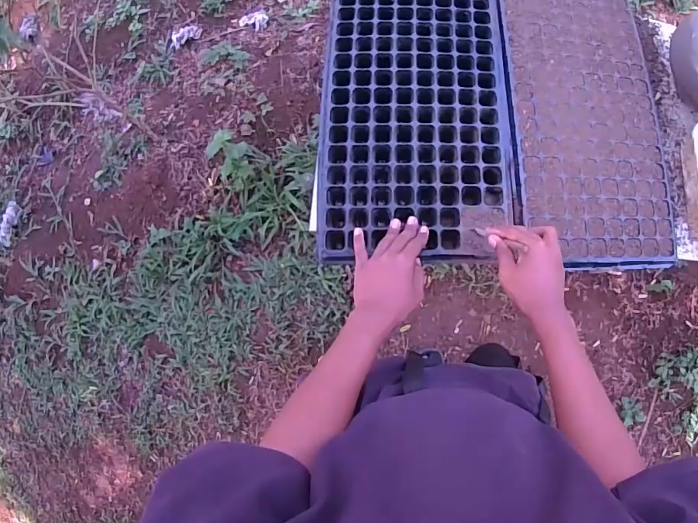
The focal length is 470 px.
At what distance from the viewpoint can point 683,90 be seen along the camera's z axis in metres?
0.64

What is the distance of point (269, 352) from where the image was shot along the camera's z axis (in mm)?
1435

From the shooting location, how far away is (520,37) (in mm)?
678

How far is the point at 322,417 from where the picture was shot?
0.43m

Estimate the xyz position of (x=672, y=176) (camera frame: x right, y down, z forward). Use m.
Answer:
(0.555, -0.159, 0.665)

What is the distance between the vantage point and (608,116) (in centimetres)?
64.8

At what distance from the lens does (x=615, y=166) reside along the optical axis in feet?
2.09

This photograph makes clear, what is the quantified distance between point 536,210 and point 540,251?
171 millimetres

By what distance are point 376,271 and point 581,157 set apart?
36.7 centimetres

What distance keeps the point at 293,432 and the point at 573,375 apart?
0.28 m

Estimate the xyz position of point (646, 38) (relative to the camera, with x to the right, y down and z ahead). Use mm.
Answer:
(559, -456, 708)

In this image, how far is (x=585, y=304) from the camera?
1355 mm

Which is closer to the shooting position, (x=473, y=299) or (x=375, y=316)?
(x=375, y=316)

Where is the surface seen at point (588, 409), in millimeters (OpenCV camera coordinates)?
(228, 144, 394)

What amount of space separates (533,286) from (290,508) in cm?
34.5

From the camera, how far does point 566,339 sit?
1.454 ft

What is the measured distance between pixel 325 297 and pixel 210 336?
15.93 inches

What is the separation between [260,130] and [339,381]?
1.18m

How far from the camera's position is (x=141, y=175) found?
1507mm
